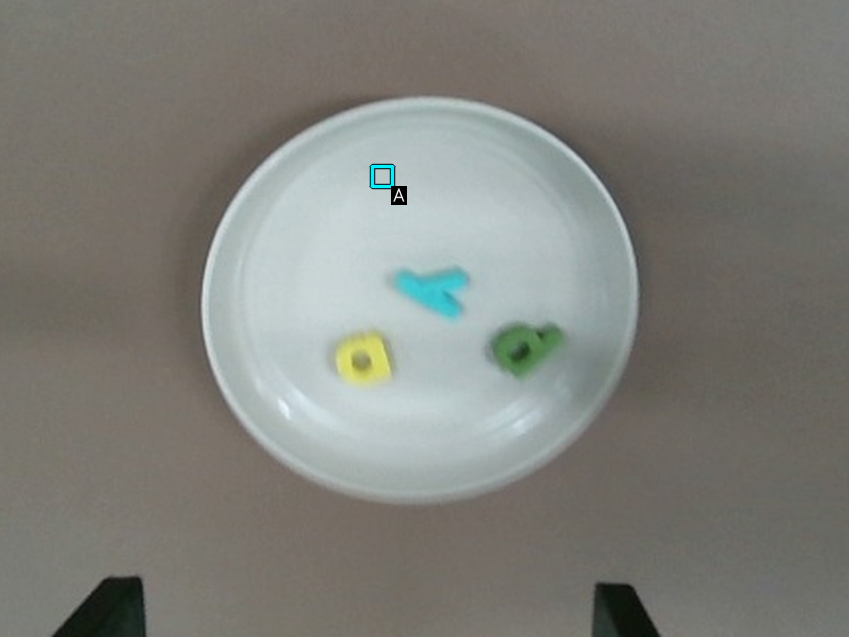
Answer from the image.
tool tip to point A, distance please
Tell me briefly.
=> The distance from the fingertips to point A is 21.8 cm.
